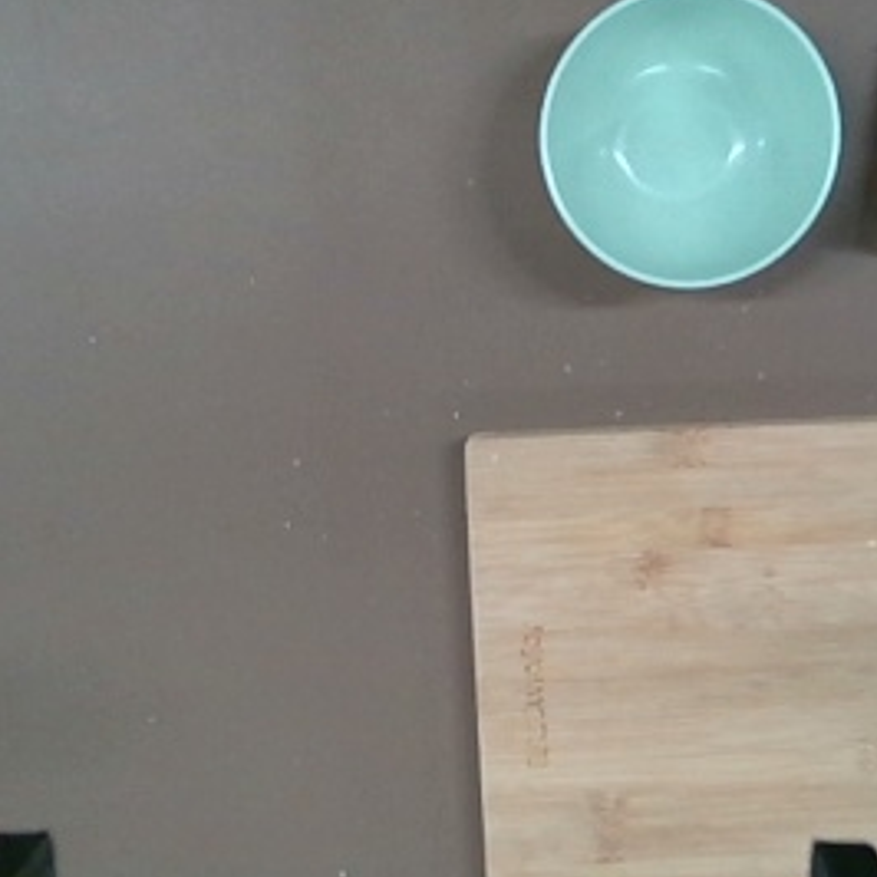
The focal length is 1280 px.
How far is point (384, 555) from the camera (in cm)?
59.0
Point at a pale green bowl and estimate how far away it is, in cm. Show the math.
Position in the image: (694, 123)
Endpoints: (542, 136), (839, 136)
Size in the image = 839 - 542 = 297 px
Physical size ~ 11.9 cm
Depth = focal length * physical size / size in the image = 1280 * 11.9 / 297 = 51.3 cm
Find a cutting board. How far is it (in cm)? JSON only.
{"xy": [730, 631], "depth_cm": 58.1}
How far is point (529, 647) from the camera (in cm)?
58.3
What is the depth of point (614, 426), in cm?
58.2
